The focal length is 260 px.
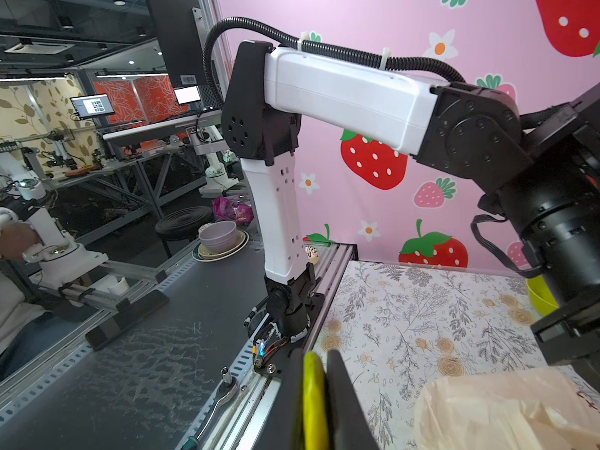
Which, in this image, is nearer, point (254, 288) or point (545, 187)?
point (545, 187)

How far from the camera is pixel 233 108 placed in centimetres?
29.3

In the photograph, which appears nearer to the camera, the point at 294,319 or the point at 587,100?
the point at 587,100

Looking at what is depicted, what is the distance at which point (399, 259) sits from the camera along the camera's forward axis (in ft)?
2.331

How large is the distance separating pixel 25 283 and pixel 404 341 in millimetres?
1086

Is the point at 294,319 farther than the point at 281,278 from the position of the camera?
Yes

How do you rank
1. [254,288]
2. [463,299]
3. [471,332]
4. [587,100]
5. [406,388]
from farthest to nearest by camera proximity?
1. [254,288]
2. [463,299]
3. [471,332]
4. [406,388]
5. [587,100]

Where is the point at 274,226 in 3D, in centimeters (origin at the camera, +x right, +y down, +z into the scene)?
(-3.5, 0.2, 37.7)

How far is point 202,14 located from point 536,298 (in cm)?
92.1

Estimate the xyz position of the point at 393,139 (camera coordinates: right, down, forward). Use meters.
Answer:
(0.081, -0.069, 0.216)

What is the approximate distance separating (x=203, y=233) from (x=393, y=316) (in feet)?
2.014

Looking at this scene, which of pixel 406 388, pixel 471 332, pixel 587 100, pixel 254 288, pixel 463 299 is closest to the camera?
pixel 587 100

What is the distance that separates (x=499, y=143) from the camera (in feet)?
0.561

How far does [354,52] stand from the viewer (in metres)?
0.220

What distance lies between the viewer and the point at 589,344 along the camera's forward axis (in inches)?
5.51

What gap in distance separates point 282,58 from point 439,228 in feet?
1.809

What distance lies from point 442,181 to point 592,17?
1.069 ft

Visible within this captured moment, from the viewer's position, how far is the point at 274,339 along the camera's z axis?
0.500m

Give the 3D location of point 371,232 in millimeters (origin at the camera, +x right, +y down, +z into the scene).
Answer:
(202, 18, 712)

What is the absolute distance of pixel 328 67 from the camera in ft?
0.746

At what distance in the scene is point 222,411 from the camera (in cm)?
42.5

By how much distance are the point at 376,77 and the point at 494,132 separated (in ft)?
0.321

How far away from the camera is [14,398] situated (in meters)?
0.532
